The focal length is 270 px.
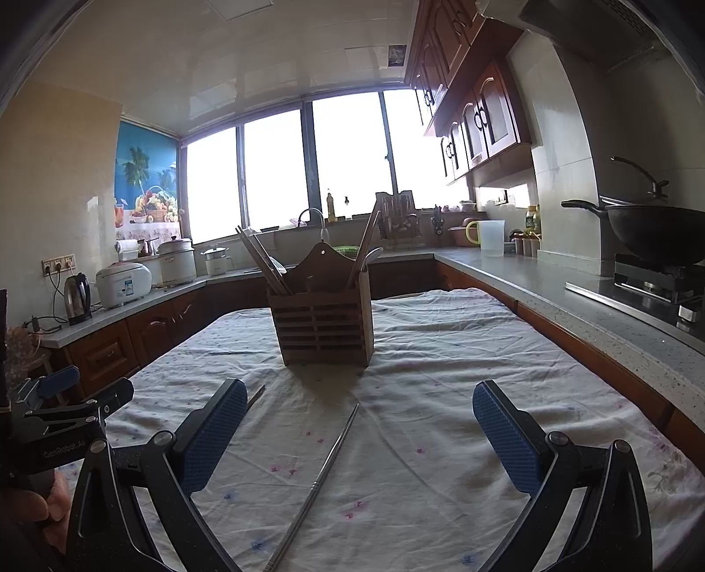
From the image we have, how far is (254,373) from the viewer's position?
360 millimetres

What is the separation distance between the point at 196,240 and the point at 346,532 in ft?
9.19

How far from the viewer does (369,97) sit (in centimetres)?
205.7

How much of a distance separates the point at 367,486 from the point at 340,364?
0.21 m

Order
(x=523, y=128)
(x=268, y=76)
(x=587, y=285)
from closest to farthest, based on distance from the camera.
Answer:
1. (x=587, y=285)
2. (x=523, y=128)
3. (x=268, y=76)

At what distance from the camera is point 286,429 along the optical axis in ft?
0.79

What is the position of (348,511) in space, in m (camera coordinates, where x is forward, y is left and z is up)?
(0.144, 0.006, -0.143)

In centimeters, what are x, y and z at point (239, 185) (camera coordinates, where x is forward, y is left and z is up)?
(220.3, 111.2, 109.2)

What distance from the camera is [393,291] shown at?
1584 millimetres

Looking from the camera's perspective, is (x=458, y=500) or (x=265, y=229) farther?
(x=265, y=229)

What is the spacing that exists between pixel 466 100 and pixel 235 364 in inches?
69.15

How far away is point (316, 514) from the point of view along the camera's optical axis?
14.2 centimetres

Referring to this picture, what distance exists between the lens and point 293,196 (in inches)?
89.92

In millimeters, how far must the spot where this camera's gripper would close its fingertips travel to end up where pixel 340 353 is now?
241

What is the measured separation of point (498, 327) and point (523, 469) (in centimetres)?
40.3

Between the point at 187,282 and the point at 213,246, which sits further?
the point at 213,246

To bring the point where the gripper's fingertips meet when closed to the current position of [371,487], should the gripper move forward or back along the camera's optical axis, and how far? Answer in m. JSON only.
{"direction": "forward", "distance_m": 0.035}

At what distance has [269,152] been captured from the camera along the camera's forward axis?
2.17m

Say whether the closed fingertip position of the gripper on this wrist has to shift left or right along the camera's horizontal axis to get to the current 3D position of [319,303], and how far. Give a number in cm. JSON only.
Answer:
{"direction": "left", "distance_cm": 5.2}

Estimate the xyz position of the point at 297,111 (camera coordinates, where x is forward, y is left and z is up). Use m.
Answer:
(2.064, 0.573, 1.793)

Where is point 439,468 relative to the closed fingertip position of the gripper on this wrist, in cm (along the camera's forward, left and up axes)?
(4.3, -6.1, -9.1)

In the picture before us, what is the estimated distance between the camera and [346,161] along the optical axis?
2.23m

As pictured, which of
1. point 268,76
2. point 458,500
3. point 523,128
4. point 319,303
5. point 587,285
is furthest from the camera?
point 268,76

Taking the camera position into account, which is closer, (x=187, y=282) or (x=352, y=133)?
(x=187, y=282)

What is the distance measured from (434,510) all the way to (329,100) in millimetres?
2818

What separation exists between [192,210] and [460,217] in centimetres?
252.5

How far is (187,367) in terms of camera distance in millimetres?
412
